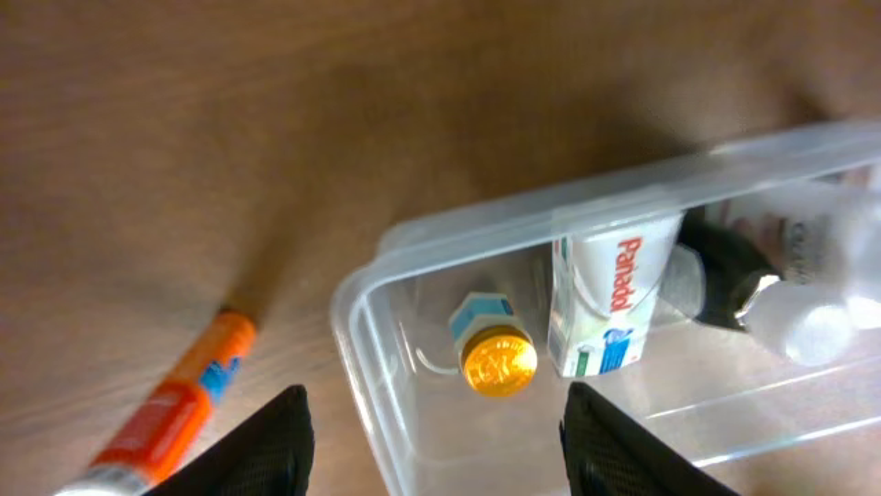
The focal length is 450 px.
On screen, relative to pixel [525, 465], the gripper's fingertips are higher.
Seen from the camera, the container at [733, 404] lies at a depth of 28.1 centimeters.
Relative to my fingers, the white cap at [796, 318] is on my right.
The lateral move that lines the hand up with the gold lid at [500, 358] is 3.0 centimeters to the right.
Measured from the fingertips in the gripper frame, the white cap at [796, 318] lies 13.7 centimeters to the right, 2.7 centimeters down and 7.1 centimeters forward.
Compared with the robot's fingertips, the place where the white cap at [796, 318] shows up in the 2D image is higher.
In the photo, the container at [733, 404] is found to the right of the gripper.
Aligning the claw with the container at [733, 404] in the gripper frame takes 18.5 centimeters to the right and 14.1 centimeters down.
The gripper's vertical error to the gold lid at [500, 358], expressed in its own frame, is 8.0 centimeters down.
